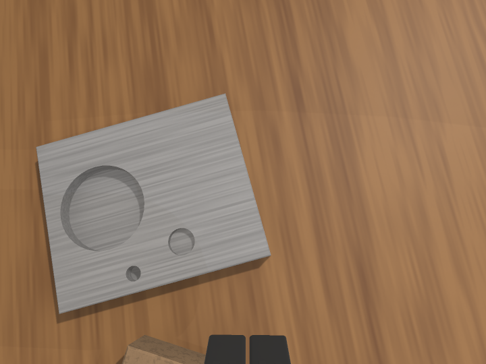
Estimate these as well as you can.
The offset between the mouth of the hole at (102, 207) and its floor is 8 millimeters.
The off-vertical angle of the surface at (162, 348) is 0°.
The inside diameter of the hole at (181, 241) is 13 millimeters.
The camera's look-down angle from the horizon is 77°.
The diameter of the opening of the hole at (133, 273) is 7 millimeters.
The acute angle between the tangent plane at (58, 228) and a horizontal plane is 0°.
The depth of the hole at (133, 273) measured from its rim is 6 millimeters.
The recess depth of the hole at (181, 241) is 3 millimeters.
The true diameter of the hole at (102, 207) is 42 millimeters.
